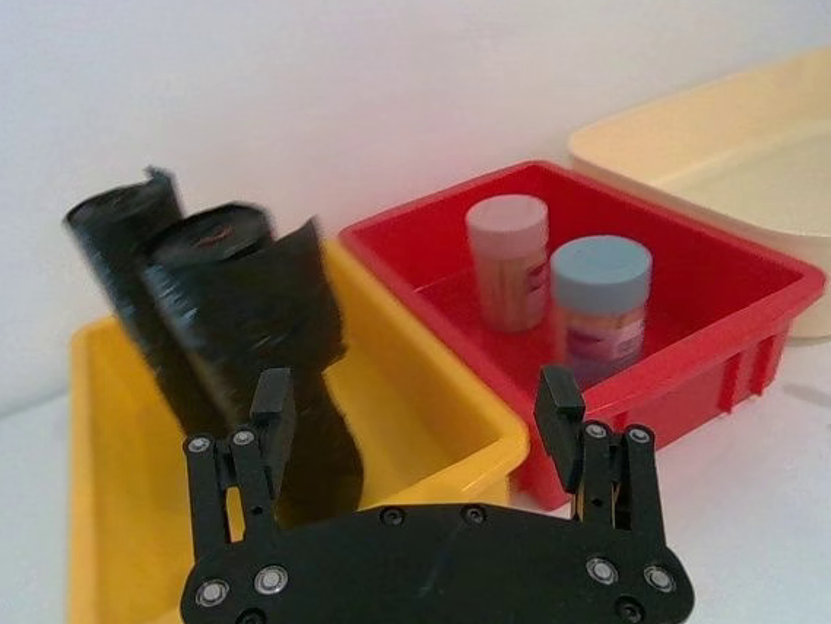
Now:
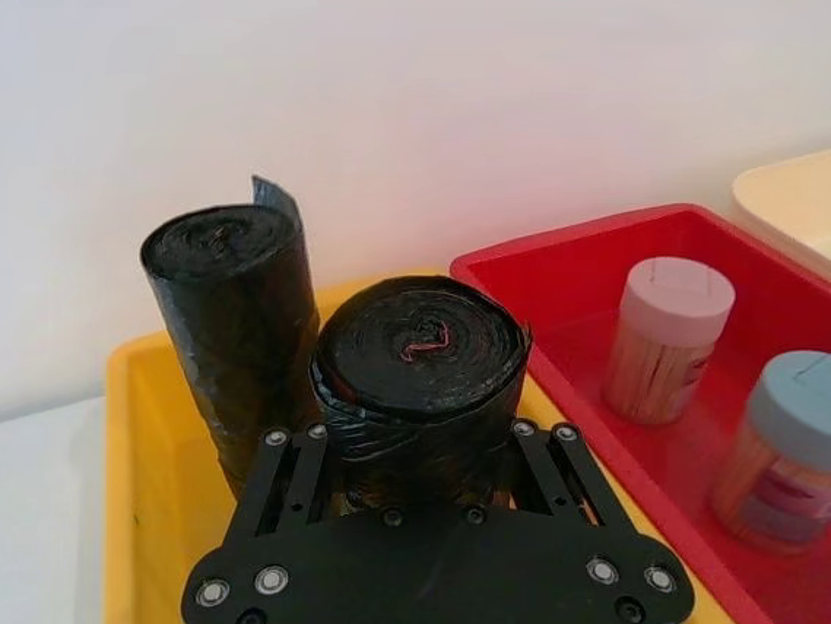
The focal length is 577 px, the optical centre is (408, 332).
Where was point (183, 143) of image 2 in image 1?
[111, 170]
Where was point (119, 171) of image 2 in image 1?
[64, 198]
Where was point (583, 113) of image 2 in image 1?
[435, 102]
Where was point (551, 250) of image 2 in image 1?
[422, 212]
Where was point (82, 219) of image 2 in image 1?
[42, 241]
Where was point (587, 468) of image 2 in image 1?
on the gripper
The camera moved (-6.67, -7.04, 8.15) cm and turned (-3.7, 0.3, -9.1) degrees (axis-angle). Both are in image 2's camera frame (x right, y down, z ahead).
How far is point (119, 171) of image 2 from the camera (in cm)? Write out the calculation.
In image 1: (64, 198)
Lens distortion: small
Corrected for the turn = (64, 198) rotated by (3.7, -0.3, 9.1) degrees = (82, 103)
Disparity in y = 103 - 171 = -68 px
Pixels from centre = 103 - 332 = -229 px
Depth = (focal length * move down - pixels from centre * move ahead) / disparity = (577 * (-7.04) - (-229) * 8.15) / (-68) = (-4062.08 - (-1866.35)) / (-68) = -2195.73 / (-68) = 32.3 cm
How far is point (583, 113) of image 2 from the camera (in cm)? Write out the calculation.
In image 1: (435, 102)
Lens distortion: small
Corrected for the turn = (435, 102) rotated by (3.7, -0.3, 9.1) degrees = (473, 65)
Disparity in x = 473 - 583 = -110 px
Pixels from centre = 473 - 408 = 65 px
Depth = (focal length * move right - pixels from centre * move ahead) / disparity = (577 * (-6.67) - 65 * 8.15) / (-110) = (-3848.59 - 529.75) / (-110) = -4378.34 / (-110) = 39.8 cm
